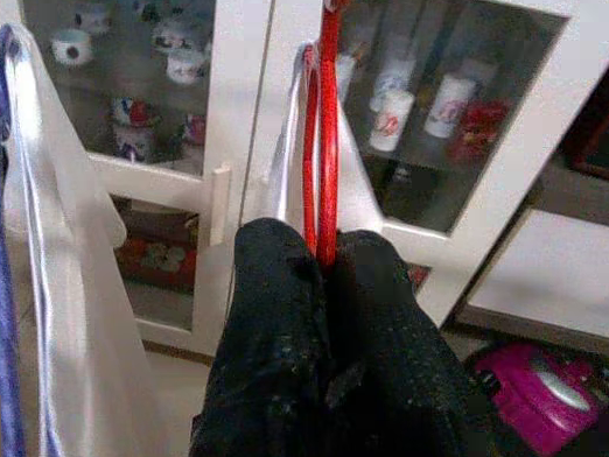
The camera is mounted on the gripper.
Q1. From the camera's point of view, how much farther is pixel column 534, row 388 than pixel column 191, row 131? Tell me briefly.
A1. Something like 236 millimetres.

Q2. What is the distance between the camera and pixel column 455, row 128? Tell me briefly.
A2. It's roughly 632 millimetres from the lens.

Q3. distance from pixel column 191, row 131 to pixel column 545, row 132? Tell me briefly.
A3. About 454 millimetres, straight-line.

Q4. Can you see whether pixel column 545, row 132 or pixel column 592, row 363 is farther from the camera? Tell me briefly.
A4. My answer is pixel column 592, row 363.

Q5. depth from camera for pixel column 432, row 120
Tell me briefly.
A5. It's roughly 634 millimetres from the lens.

Q6. Estimate depth: pixel column 212, row 114. Tell me briefly.
A6. Approximately 607 millimetres.

